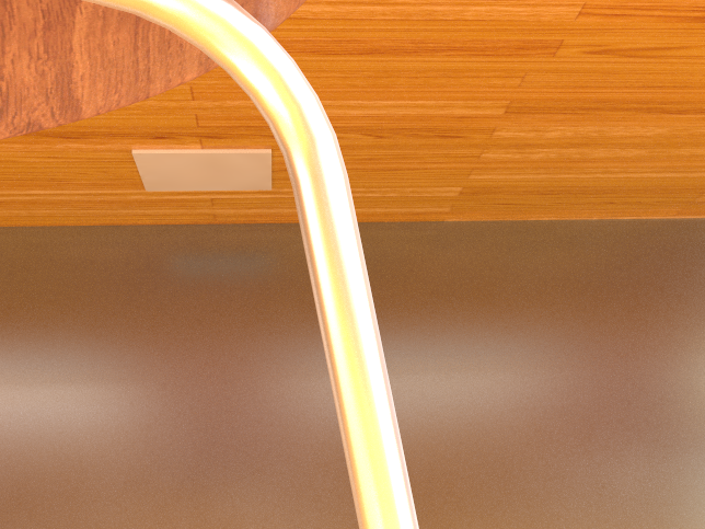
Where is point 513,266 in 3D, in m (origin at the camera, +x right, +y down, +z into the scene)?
(0.17, 0.00, 1.03)

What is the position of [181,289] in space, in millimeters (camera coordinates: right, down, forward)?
(-175, 26, 997)

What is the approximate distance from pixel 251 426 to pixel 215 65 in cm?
77

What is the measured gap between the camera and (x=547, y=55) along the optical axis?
681mm

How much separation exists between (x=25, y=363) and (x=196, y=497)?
8.5 inches

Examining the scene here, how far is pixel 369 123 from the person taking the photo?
78cm

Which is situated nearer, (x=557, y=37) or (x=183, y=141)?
(x=557, y=37)

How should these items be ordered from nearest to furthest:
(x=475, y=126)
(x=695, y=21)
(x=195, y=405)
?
1. (x=695, y=21)
2. (x=475, y=126)
3. (x=195, y=405)

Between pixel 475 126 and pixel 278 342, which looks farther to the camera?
pixel 278 342

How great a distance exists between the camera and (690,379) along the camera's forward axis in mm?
1016

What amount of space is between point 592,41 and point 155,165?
0.38 m

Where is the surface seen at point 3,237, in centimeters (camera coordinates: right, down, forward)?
(-35, -3, 100)

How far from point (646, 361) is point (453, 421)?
0.22 m

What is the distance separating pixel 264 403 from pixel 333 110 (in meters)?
0.34

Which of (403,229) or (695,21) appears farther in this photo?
(403,229)

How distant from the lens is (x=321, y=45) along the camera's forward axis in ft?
2.15

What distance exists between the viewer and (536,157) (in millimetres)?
869

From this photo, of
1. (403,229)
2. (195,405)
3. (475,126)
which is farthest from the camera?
(403,229)

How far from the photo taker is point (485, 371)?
1.00 metres

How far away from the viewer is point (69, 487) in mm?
937

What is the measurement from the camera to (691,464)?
3.25ft

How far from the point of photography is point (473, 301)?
1019mm

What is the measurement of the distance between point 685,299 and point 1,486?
727mm
